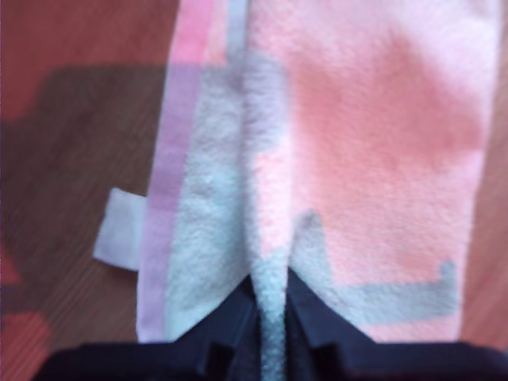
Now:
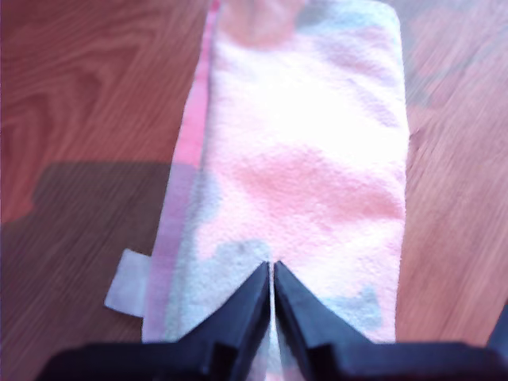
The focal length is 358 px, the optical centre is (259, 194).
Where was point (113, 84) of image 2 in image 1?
out of view
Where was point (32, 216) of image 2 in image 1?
out of view
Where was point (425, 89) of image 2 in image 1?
out of view
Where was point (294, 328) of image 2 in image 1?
on the gripper
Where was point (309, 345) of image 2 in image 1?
on the gripper
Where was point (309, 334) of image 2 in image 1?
on the gripper
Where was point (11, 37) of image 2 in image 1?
out of view
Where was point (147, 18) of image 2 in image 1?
out of view
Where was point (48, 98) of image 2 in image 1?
out of view
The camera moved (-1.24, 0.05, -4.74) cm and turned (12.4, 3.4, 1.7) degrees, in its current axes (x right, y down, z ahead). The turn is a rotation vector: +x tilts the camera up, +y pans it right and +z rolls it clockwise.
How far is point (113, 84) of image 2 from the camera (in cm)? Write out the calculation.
Match in image 1: out of view, so can't triangulate
Depth by eye ≈ 21.1 cm
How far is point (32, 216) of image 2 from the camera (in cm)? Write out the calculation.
Match in image 1: out of view, so can't triangulate
Depth by eye ≈ 18.7 cm
